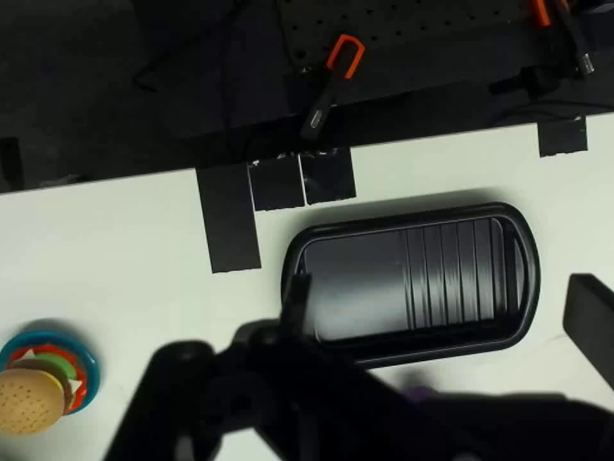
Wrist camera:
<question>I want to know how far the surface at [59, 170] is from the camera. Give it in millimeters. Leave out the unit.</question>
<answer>1227</answer>
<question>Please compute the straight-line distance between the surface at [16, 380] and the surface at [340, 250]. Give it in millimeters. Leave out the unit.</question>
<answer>320</answer>
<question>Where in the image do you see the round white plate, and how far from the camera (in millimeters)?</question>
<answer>not in the image</answer>
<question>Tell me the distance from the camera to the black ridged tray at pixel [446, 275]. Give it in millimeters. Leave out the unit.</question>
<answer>482</answer>
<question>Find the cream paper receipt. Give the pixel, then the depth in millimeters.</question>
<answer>cream paper receipt not visible</answer>
